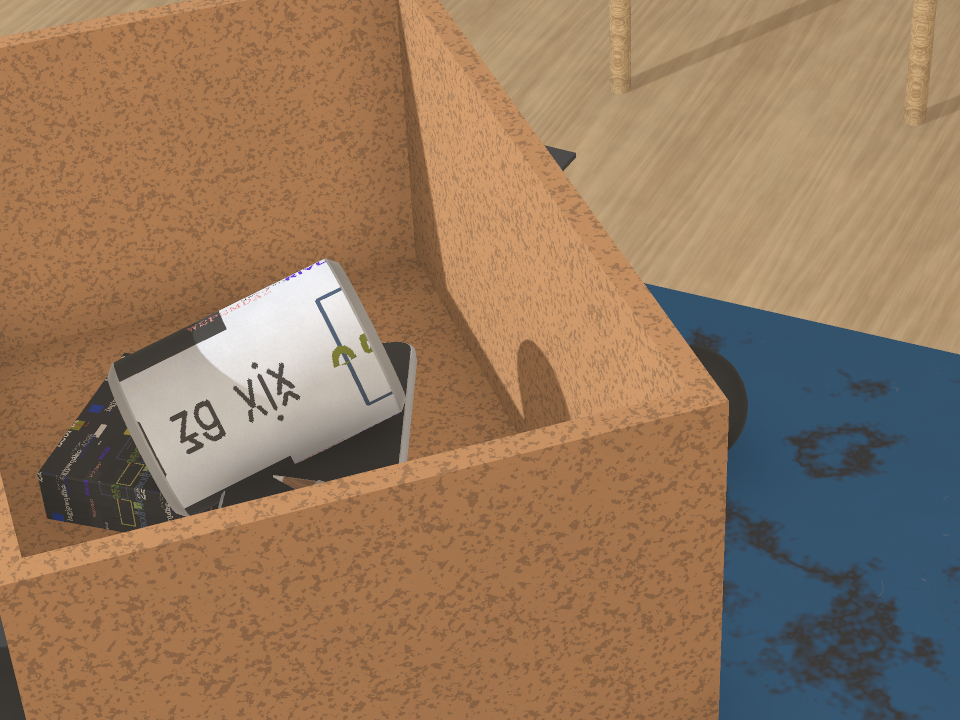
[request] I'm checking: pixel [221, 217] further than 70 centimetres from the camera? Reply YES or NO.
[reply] YES.
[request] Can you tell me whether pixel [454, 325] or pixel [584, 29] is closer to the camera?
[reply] It's pixel [454, 325].
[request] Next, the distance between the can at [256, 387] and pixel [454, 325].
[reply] Straight line: 21.7 centimetres.
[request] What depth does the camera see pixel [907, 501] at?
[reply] Roughly 96.2 centimetres from the viewpoint.
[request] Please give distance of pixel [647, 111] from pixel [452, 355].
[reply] Around 170.3 centimetres, point to point.
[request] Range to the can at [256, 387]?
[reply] About 87.7 centimetres.
